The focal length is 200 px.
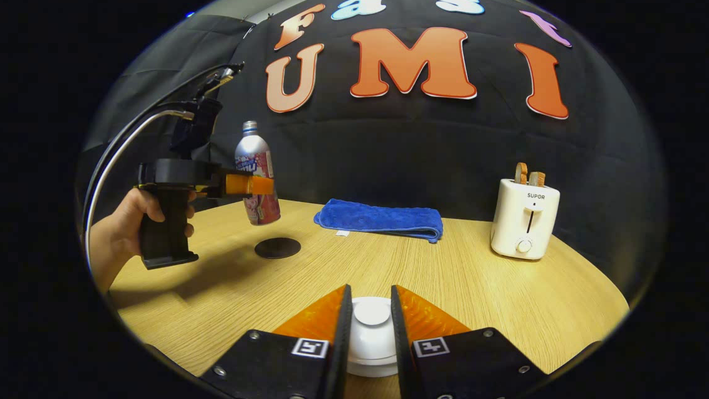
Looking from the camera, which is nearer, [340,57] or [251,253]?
[251,253]

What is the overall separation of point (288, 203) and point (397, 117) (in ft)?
1.667

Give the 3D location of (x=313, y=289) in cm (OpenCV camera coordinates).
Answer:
(-6.2, 14.7, 25.8)

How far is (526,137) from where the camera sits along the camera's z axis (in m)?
0.356

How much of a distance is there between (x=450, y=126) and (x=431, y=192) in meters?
0.219

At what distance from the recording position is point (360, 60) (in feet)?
1.561

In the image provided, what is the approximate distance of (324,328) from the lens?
85 millimetres

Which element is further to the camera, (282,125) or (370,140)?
(282,125)

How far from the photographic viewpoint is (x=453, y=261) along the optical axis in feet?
1.039

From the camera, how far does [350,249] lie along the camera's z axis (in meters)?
0.387

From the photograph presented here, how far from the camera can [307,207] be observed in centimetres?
67.6

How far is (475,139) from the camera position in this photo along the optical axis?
43.3cm

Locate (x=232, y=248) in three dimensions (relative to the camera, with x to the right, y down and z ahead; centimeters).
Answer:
(-27.7, 12.1, 37.4)

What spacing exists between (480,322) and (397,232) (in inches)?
12.58

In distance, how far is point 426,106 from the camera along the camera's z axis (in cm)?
45.7

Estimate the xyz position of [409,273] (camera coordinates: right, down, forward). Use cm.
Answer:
(8.9, 13.7, 29.3)

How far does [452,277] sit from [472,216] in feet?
1.074

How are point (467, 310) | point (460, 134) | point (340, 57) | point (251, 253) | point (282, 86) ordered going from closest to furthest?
point (467, 310)
point (251, 253)
point (460, 134)
point (340, 57)
point (282, 86)

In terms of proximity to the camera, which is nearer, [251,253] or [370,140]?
[251,253]

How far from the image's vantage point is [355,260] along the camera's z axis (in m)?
0.344

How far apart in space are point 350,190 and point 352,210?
10.9 cm

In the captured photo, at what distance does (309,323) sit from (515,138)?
59.9 centimetres

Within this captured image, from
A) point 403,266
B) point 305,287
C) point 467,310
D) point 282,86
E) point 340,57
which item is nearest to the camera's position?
point 467,310
